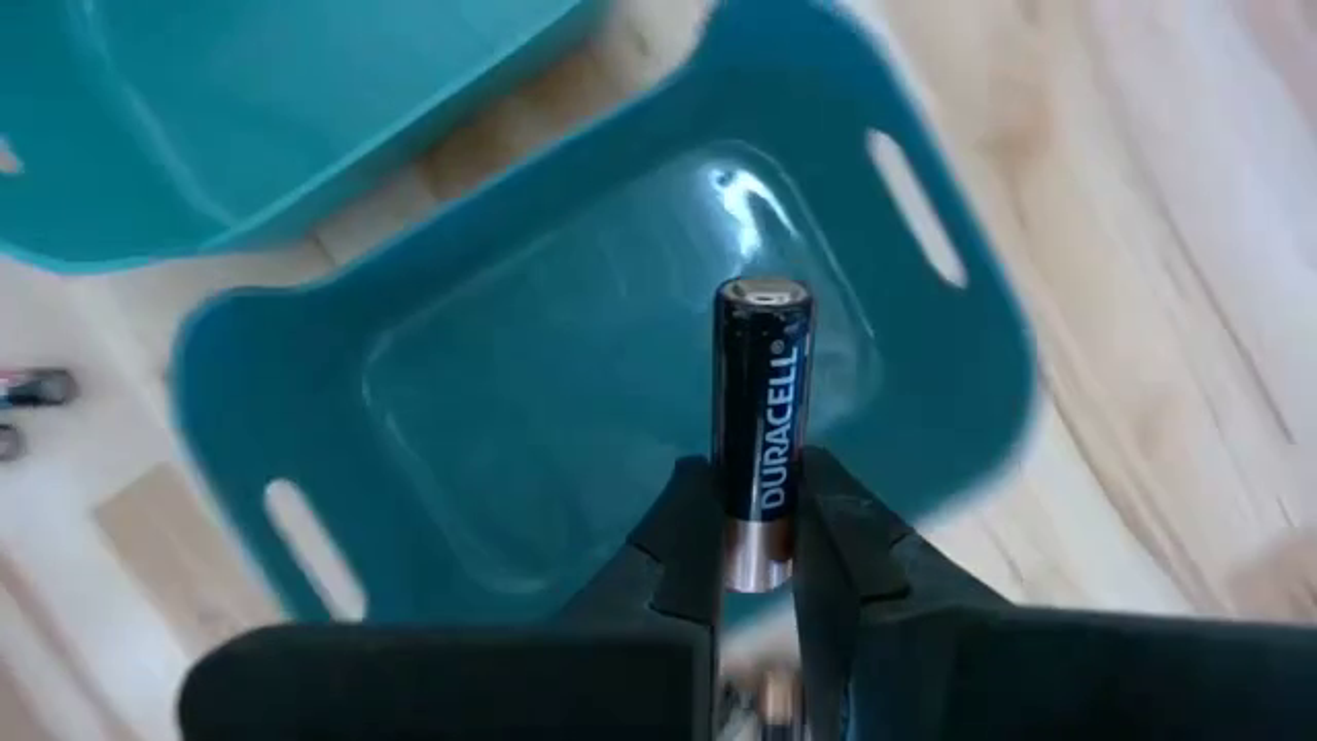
Input: Planning a pinch grasp on the dark battery at (x=760, y=420): how wide is it?
Output: 12 mm
Input: Estimate the actual length of the dark battery at (x=760, y=420).
Output: 45 mm
